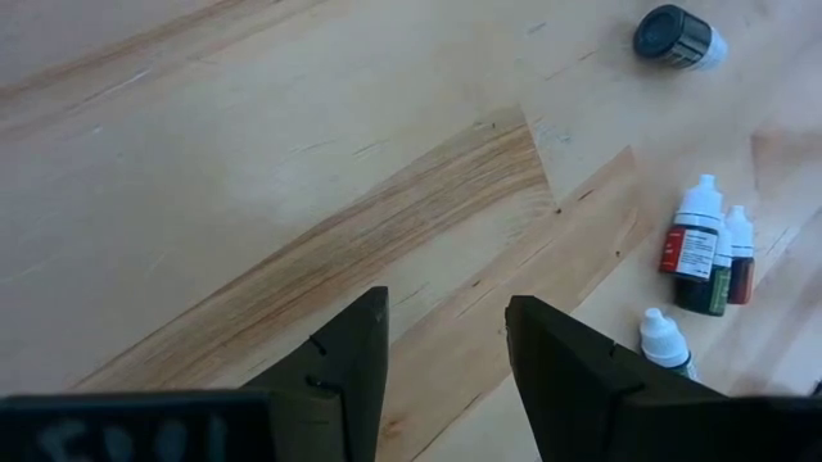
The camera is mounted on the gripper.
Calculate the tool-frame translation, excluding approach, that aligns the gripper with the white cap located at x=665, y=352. Right 3.9 inches, down 2.1 inches.
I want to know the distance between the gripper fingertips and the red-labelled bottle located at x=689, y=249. 5.2 inches.
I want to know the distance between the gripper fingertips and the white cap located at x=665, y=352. 4.9 inches.
